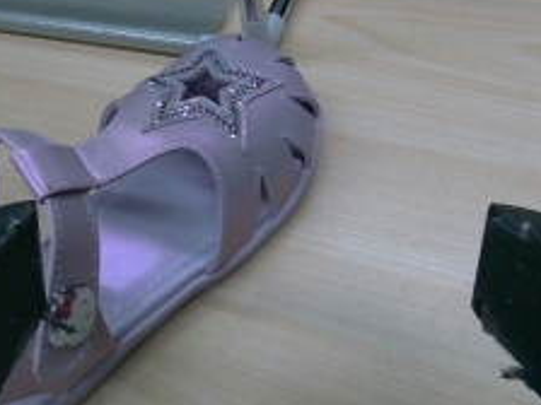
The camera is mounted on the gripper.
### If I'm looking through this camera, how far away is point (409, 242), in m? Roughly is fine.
About 0.19 meters.

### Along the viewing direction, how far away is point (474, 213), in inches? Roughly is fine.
About 8 inches.

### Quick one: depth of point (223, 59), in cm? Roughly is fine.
About 18 centimeters.

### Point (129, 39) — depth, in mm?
About 250 millimeters.

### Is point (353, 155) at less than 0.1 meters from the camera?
No.

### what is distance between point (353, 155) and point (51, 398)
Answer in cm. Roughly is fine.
About 14 centimeters.

